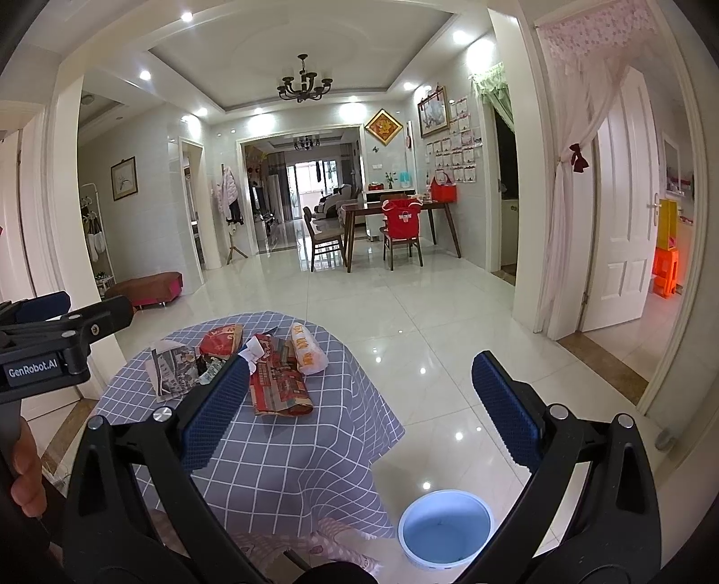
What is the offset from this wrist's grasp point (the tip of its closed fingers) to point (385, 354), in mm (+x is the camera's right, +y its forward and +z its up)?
(141, 1537, -435)

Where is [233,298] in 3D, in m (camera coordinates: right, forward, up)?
(-1.403, 2.783, -0.226)

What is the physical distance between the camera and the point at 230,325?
0.532 meters

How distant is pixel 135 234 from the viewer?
2568 millimetres

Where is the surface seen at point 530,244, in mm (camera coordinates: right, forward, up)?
(1105, 1584, 221)

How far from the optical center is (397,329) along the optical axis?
6.341ft

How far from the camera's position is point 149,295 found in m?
2.556

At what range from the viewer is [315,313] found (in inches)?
90.83

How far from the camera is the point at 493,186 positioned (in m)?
2.509

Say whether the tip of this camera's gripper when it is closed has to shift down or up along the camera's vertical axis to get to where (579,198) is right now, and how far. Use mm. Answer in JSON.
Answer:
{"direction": "up", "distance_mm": 498}

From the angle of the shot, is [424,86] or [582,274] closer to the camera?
[582,274]

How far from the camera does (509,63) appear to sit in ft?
4.068

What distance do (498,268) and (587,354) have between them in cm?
163.4

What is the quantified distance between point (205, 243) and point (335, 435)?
14.114ft

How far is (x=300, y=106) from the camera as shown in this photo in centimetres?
393.1

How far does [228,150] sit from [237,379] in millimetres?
4939

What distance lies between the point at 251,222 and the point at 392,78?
3.282m

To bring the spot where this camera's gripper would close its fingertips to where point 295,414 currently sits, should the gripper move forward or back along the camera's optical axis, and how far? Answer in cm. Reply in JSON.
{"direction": "forward", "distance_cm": 21.1}

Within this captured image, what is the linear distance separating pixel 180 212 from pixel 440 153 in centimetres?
344.0

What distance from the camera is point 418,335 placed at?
71.78 inches

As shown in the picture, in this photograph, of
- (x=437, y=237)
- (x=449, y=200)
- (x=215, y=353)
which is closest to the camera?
(x=215, y=353)

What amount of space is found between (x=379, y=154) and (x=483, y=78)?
263.5 centimetres

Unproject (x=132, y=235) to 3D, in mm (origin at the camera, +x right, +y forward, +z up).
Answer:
(-2879, 2557, 526)

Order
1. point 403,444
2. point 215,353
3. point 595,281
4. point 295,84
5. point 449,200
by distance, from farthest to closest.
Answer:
point 449,200 > point 295,84 > point 595,281 > point 403,444 > point 215,353

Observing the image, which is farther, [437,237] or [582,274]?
[437,237]

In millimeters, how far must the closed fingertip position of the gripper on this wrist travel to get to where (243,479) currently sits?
266

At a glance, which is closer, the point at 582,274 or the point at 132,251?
the point at 582,274
